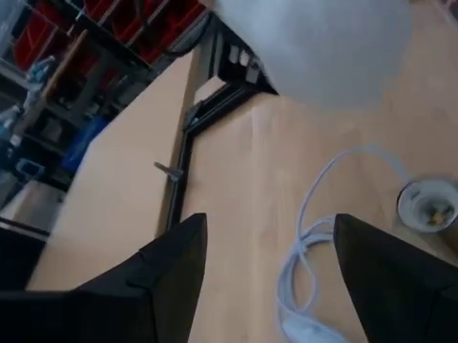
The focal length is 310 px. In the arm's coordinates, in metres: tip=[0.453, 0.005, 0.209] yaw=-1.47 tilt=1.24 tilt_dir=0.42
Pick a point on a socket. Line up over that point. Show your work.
Socket: pixel (431, 204)
Spot straight below the gripper: below the image
Error right in the image ~ 0.029 m
Error up in the image ~ 0.113 m
Image right, in the arm's axes = (cos(yaw), sin(yaw)) = (cos(-1.47), sin(-1.47)) = (0.101, -0.995)
Image up, in the arm's axes = (-sin(yaw), cos(yaw)) = (0.995, 0.101)
Move = error right * image right + error up * image up = 0.029 * (0.101, -0.995) + 0.113 * (0.995, 0.101) = (0.115, -0.017) m
New position = tip + move = (0.453, 0.005) + (0.115, -0.017) = (0.568, -0.012) m
Length of the move = sqrt(0.115**2 + (-0.017)**2) = 0.116 m
Lined up already (within 0.02 m)? 0.116 >= 0.02, so no
